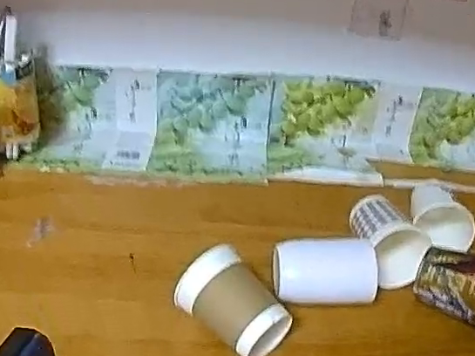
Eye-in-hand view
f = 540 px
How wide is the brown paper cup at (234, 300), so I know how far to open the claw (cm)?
5.9 cm
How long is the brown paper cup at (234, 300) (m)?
0.103 m
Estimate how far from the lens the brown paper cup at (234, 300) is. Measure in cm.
42.6 cm
